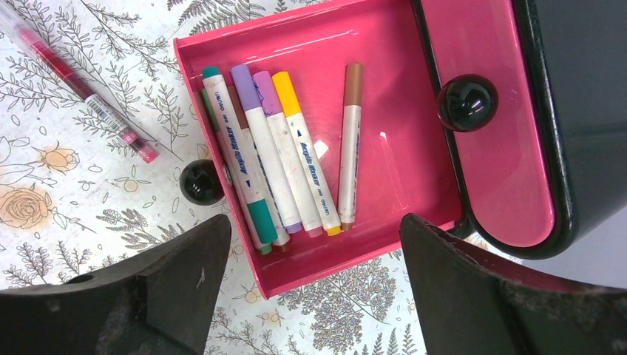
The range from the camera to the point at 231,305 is 271 mm.
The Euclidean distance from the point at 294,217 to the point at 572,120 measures 169 mm.
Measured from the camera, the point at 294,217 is 230 mm away.
